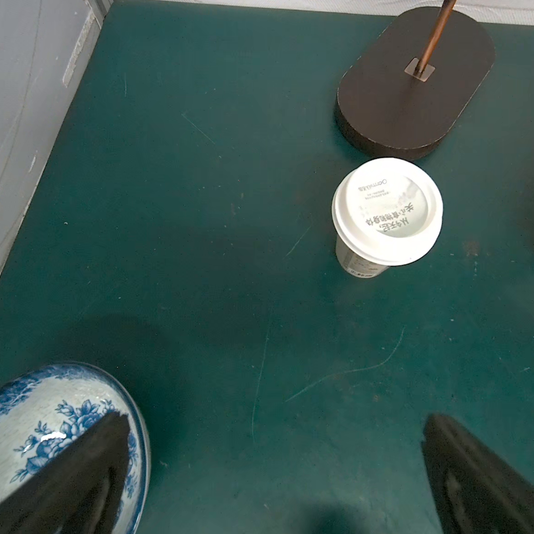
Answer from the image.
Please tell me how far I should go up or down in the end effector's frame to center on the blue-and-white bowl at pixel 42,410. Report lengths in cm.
9.1cm down

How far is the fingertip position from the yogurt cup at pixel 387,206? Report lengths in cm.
approx. 15.6cm

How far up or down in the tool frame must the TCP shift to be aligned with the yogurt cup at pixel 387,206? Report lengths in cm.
2.4cm up

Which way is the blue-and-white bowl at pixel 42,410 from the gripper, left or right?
left

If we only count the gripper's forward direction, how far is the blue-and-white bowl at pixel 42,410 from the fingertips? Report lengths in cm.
approx. 7.9cm

